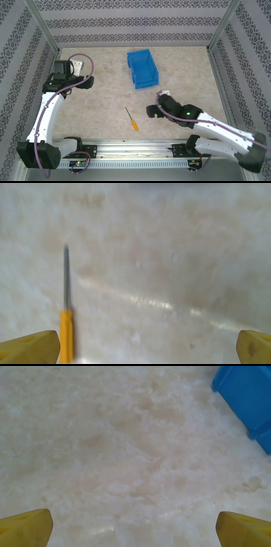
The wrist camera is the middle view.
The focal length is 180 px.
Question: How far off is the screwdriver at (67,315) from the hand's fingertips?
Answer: 0.185 m

